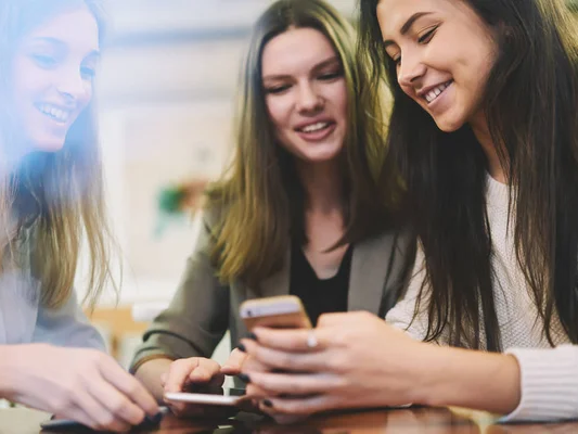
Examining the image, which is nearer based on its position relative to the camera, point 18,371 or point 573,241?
point 18,371

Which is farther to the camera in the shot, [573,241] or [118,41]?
[118,41]

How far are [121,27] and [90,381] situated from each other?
0.93 metres

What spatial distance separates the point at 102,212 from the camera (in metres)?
1.04

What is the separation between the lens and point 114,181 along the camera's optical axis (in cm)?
136

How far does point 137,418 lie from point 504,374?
34 centimetres

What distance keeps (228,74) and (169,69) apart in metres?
0.14

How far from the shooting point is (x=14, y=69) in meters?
0.89

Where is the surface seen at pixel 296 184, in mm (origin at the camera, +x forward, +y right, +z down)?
(1294, 15, -63)

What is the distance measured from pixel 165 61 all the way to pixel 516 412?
113 centimetres

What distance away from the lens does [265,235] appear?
119cm

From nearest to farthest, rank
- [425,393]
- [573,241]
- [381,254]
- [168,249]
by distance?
[425,393], [573,241], [381,254], [168,249]

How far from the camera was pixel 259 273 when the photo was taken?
3.83ft

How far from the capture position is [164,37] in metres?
1.47

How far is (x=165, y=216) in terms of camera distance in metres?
1.42

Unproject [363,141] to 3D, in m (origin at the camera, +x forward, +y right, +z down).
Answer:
(1.22, 0.14, -0.14)

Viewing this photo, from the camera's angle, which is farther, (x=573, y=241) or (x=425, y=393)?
(x=573, y=241)

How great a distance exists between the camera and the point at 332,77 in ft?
3.98

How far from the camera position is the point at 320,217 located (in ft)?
4.12

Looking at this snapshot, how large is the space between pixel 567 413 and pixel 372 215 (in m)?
0.60

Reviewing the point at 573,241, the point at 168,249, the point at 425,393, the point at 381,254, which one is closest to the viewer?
the point at 425,393

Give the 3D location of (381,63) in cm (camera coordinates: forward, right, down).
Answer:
(102, 14, -24)

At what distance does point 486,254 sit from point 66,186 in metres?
0.63
